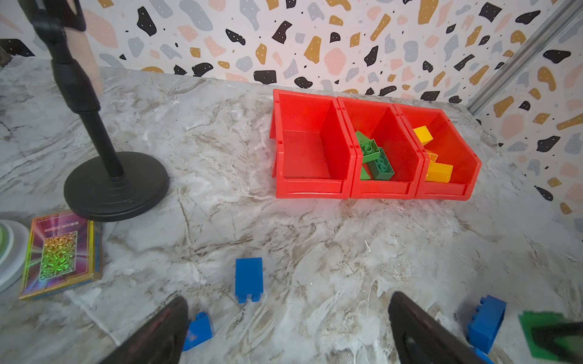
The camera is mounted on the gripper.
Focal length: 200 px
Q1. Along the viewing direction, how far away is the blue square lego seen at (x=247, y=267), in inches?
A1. 9.6

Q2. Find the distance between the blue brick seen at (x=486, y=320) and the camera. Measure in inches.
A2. 10.5

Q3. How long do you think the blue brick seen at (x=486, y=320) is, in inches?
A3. 2.8

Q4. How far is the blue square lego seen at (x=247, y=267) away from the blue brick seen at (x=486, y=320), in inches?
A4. 12.5

